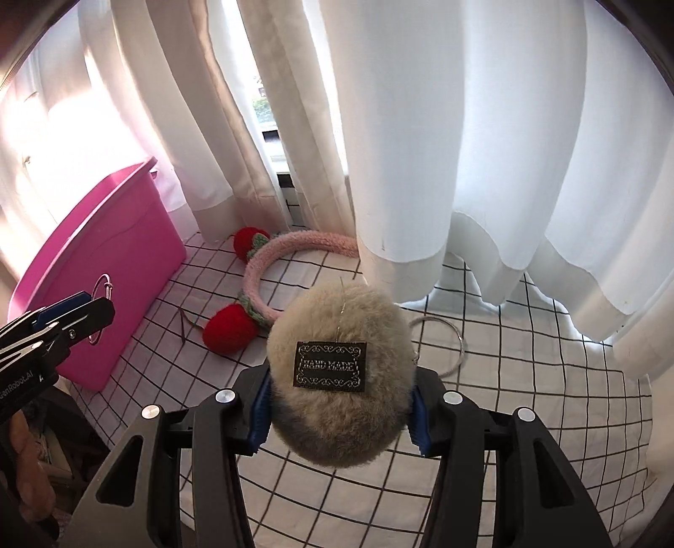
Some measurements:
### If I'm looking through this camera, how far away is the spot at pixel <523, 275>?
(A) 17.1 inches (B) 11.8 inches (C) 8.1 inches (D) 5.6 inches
(B) 11.8 inches

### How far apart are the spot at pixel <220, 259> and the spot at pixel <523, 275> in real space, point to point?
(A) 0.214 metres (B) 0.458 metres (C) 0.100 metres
(B) 0.458 metres

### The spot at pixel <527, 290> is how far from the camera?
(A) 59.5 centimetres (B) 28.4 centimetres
(B) 28.4 centimetres

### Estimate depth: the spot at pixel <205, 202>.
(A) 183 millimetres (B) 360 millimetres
(B) 360 millimetres

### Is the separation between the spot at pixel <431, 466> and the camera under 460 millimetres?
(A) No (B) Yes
(B) Yes

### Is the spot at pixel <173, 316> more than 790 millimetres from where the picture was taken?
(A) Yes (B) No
(B) No

